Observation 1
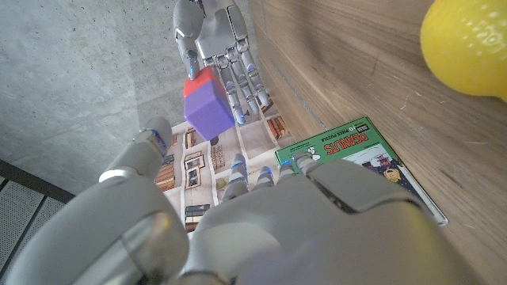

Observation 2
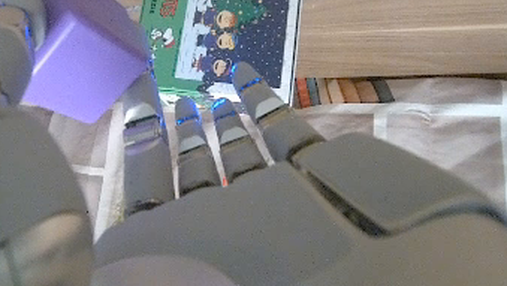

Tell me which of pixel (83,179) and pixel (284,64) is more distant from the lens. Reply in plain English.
Pixel (83,179) is further away.
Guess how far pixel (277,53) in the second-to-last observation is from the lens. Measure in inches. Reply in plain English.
Estimated at 24.4 inches.
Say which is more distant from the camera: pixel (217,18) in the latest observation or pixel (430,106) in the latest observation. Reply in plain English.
That's pixel (430,106) in the latest observation.
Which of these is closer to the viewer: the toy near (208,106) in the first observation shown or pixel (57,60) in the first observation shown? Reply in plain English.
Should be the toy near (208,106) in the first observation shown.
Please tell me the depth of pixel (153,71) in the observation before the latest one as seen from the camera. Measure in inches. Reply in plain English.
It's 34.7 inches away.
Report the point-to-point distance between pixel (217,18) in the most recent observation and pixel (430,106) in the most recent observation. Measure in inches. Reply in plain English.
15.6 inches
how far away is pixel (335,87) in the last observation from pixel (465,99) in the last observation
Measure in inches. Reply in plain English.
I'd say 7.0 inches.
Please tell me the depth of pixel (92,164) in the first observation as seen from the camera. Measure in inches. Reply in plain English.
45.8 inches from the camera.
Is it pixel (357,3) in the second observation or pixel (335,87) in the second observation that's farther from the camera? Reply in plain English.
Pixel (335,87) in the second observation, I'd say.
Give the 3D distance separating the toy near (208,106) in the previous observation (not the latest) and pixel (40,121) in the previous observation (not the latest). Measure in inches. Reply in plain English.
approx 50.3 inches
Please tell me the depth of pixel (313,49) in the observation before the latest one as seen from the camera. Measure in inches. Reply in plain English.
The depth is 14.7 inches.
